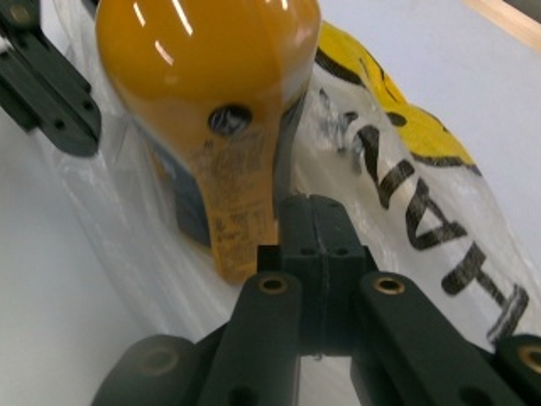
depth at the surface at (445, 70): 27.2 centimeters
more distant: the surface at (457, 354) or the surface at (342, 251): The surface at (342, 251)
the surface at (384, 330) observed depth: 6.0 centimeters
the surface at (132, 168) observed depth: 21.8 centimeters
dist the surface at (141, 212) to the surface at (457, 354): 18.3 centimeters
